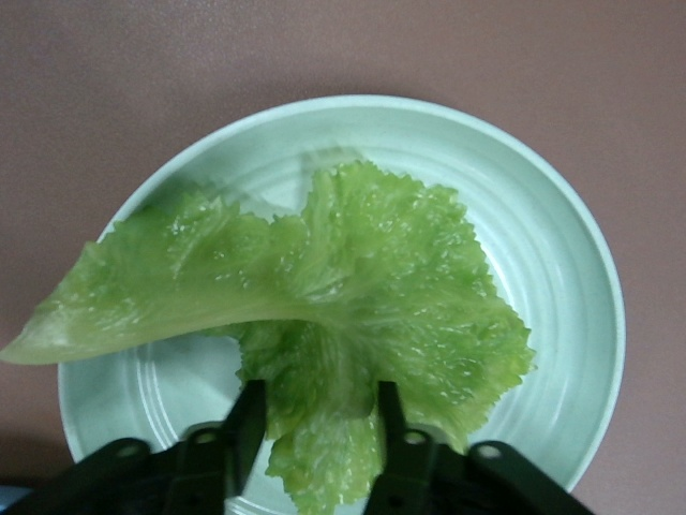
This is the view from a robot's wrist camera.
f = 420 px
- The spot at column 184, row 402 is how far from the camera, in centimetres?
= 15.7
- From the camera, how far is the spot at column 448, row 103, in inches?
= 6.0
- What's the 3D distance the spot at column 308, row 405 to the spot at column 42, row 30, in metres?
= 0.148
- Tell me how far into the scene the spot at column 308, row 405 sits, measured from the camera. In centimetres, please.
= 13.9
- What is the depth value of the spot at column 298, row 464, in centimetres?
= 13.9
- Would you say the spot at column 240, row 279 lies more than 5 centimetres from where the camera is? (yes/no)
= Yes.
